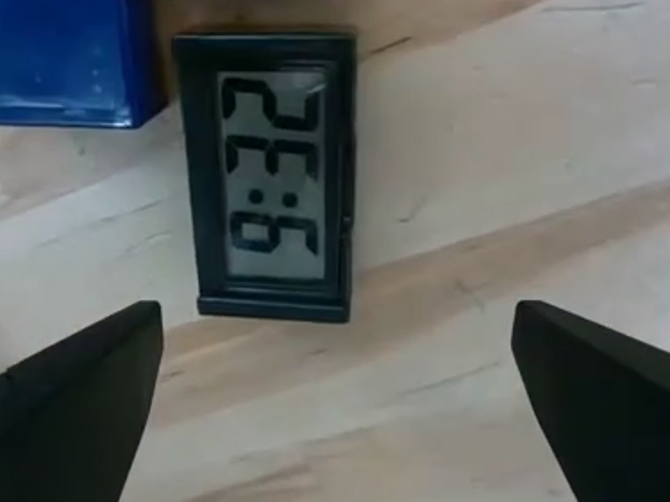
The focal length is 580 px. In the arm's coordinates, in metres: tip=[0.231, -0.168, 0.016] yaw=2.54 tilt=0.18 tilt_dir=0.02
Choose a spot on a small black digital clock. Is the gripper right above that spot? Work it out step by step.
Small black digital clock: at (267, 79)
Where the gripper would land: (348, 268)
Offset right in the picture ~ -0.017 m
Offset up in the picture ~ 0.041 m
Picture right, in the arm's axes = (cos(yaw), sin(yaw)) = (cos(2.54), sin(2.54)) = (-0.824, 0.566)
Picture up, in the arm's axes = (-sin(yaw), cos(yaw)) = (-0.566, -0.824)
Move = offset right * picture right + offset up * picture up = -0.017 * (-0.824, 0.566) + 0.041 * (-0.566, -0.824) = (-0.009, -0.043) m
New position = tip + move = (0.231, -0.168) + (-0.009, -0.043) = (0.222, -0.211) m
Distance to move = sqrt((-0.009)**2 + (-0.043)**2) = 0.044 m
Lined up (within 0.02 m)? 0.044 >= 0.02, so no
